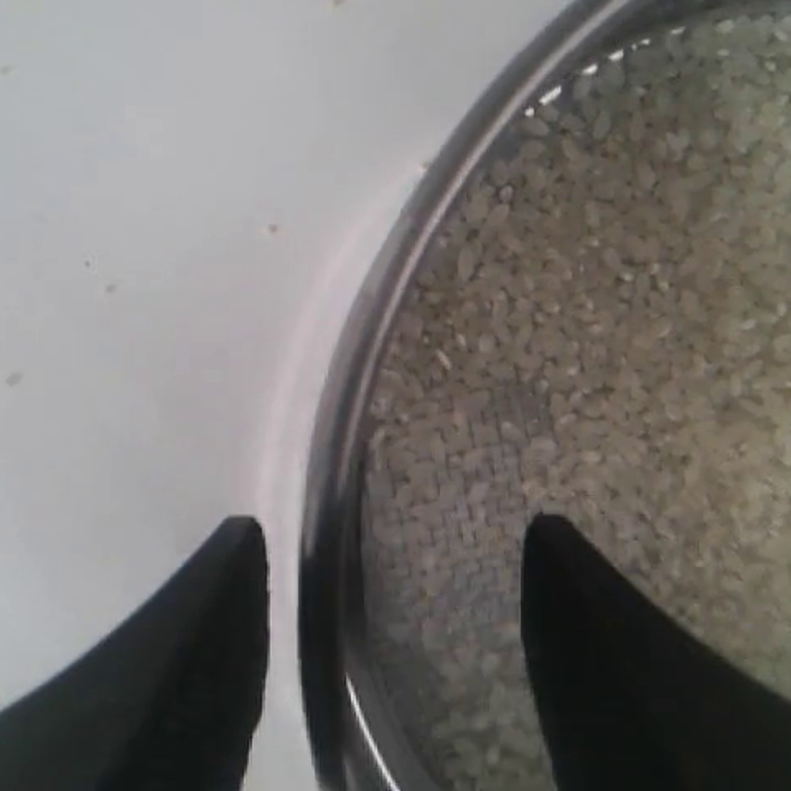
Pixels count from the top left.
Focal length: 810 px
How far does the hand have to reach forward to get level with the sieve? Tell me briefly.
Still 0.9 cm.
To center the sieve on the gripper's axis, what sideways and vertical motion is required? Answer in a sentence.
Shift 0.6 cm to the left and 4.2 cm down.
